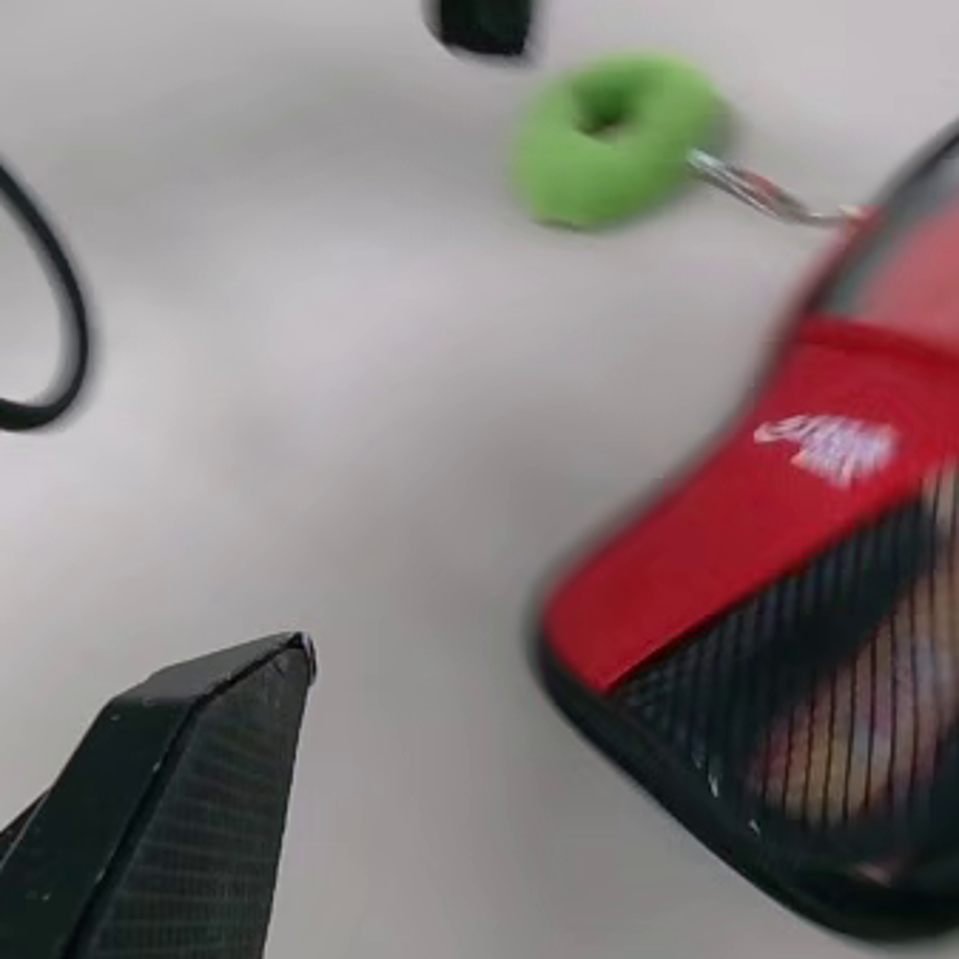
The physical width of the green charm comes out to 3 inches.
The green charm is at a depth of 14 inches.
